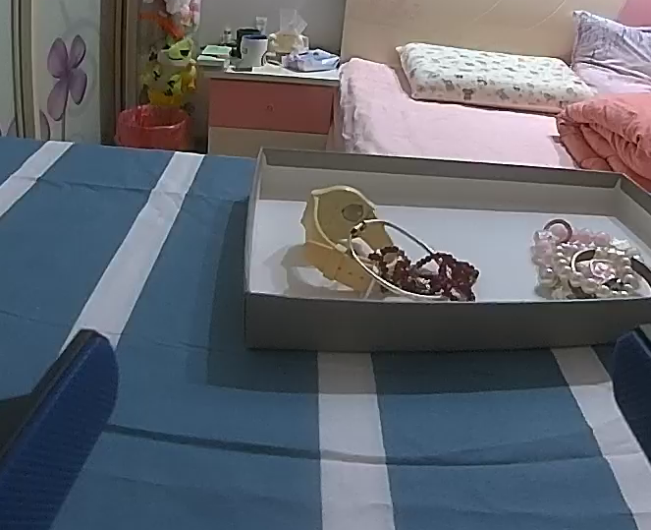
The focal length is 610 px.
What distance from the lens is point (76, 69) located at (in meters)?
1.797

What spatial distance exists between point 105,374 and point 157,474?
148 millimetres

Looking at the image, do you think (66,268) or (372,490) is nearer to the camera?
(372,490)

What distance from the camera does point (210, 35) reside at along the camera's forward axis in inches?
87.42

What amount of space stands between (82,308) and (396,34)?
82.35 inches

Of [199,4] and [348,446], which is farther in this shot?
[199,4]

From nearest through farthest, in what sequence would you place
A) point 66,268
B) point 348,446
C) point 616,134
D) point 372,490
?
point 372,490
point 348,446
point 66,268
point 616,134

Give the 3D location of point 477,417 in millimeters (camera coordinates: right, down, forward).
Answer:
(71, 74, 277)

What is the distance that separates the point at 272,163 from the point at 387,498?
0.993 ft

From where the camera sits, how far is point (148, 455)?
9.46 inches

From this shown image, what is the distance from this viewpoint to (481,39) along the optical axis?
2.171 meters

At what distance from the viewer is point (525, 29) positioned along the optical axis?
2.149 meters

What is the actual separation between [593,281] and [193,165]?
1.117 feet

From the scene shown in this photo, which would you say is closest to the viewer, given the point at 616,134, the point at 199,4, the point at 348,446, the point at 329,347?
the point at 348,446

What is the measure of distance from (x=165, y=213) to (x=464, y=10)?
2037 mm

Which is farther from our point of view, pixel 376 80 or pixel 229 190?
pixel 376 80

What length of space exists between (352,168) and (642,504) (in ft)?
1.098

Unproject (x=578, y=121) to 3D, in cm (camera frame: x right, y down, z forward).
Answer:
(70.1, -38.3, 153.1)

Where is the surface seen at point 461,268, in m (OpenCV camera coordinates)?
(0.087, 0.003, 0.382)

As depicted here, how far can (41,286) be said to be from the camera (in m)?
0.334

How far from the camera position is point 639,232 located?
18.19 inches

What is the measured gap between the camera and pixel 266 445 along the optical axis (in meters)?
0.254

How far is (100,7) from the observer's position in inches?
75.40
